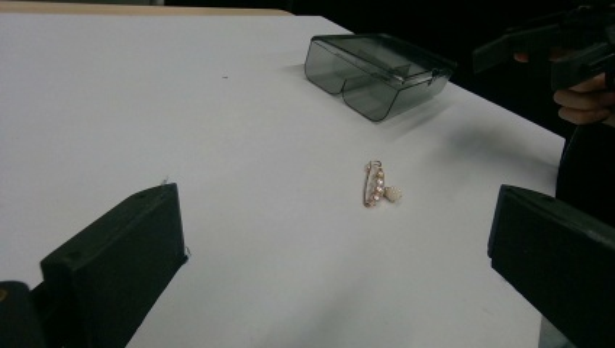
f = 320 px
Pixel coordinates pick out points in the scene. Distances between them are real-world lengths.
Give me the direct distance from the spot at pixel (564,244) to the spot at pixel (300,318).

12.4 centimeters.

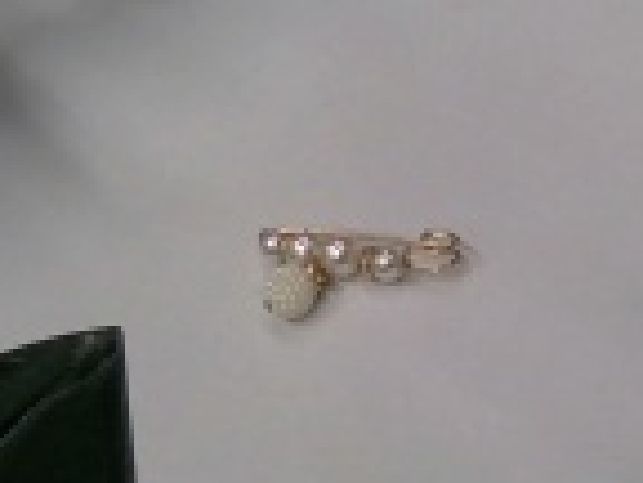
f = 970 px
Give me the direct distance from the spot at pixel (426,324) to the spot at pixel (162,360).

6.5 centimeters.

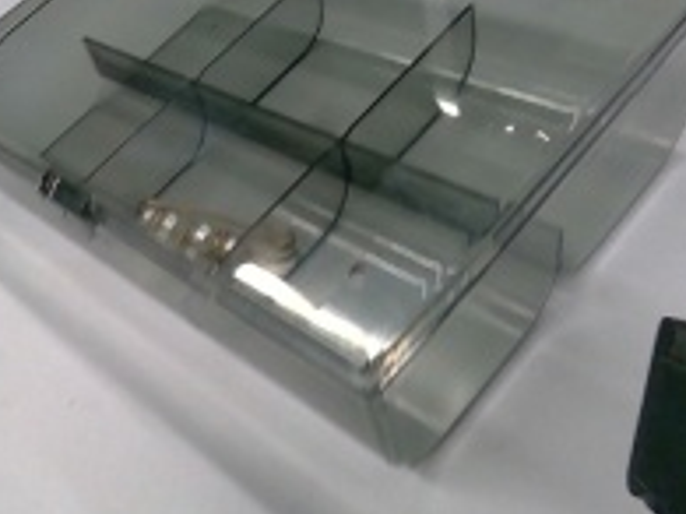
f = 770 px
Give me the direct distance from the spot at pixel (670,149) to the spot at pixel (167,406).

14.4 centimeters.

